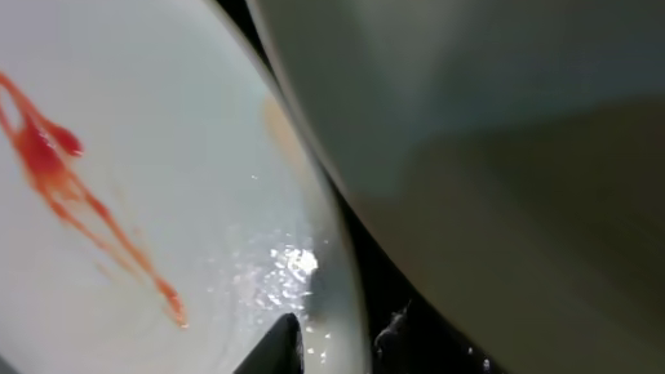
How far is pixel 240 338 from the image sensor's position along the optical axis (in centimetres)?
11.2

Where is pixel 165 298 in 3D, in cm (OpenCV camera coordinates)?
(-4.6, 3.1, 11.7)

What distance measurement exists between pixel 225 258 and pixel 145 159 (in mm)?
32

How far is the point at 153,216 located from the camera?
11.0 centimetres

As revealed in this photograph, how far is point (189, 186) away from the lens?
0.339 feet

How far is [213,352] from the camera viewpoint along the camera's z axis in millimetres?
117

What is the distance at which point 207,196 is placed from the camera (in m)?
0.103

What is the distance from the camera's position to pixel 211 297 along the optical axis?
11.1 cm

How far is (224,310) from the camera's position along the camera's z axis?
0.111 m

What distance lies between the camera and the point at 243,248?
0.338ft

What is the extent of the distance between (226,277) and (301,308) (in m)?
0.021

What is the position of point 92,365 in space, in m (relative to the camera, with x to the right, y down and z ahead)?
(-0.079, 0.059, 0.139)

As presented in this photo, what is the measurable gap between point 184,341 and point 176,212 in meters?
0.040

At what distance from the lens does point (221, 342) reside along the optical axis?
0.115 metres

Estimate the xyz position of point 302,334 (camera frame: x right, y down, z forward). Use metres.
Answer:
(-0.007, 0.036, 0.103)
